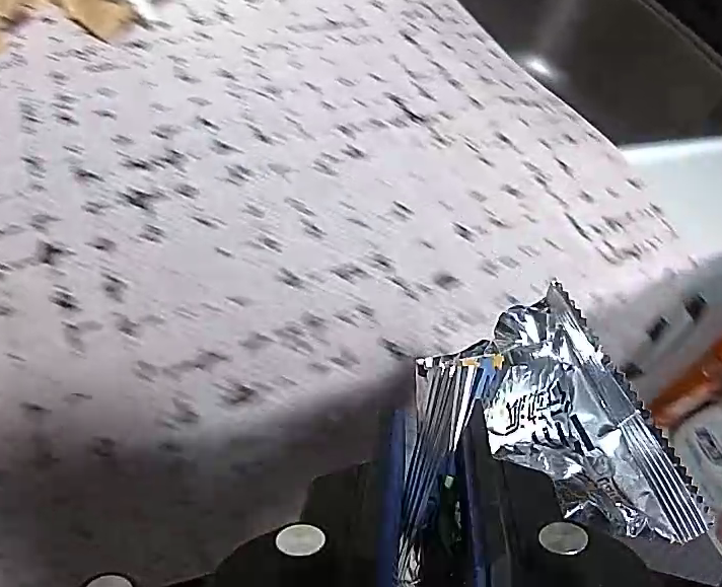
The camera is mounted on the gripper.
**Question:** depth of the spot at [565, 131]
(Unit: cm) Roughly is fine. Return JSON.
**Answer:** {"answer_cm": 35}

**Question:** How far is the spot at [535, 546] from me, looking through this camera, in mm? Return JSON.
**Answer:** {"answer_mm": 76}

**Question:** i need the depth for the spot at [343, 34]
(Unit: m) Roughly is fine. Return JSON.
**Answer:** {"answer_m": 0.37}

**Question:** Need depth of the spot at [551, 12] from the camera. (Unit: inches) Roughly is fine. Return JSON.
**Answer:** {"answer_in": 26}

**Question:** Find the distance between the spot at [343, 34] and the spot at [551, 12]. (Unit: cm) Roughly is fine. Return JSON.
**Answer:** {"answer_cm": 40}

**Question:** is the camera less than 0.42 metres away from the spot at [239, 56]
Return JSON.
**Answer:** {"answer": true}

